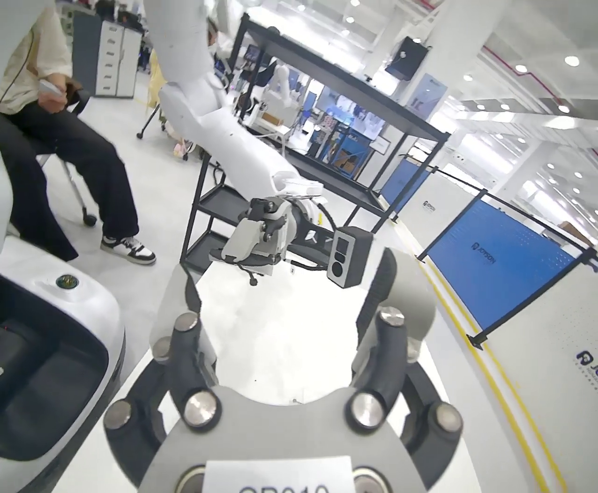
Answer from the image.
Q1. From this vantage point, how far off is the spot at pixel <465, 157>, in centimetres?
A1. ~423.3 cm

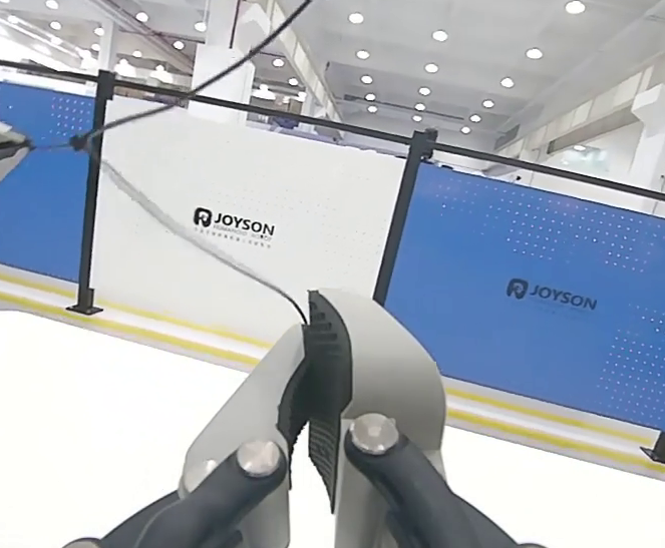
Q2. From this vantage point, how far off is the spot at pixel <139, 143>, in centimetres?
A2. ~229.2 cm

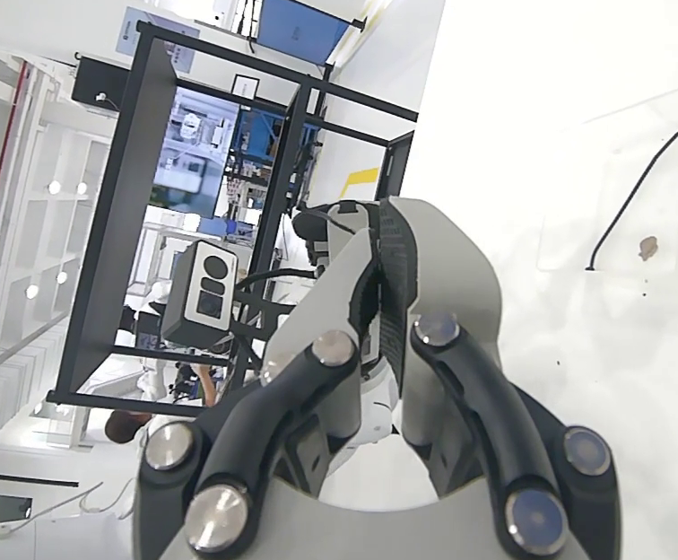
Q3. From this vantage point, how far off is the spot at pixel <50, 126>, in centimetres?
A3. ~469.5 cm

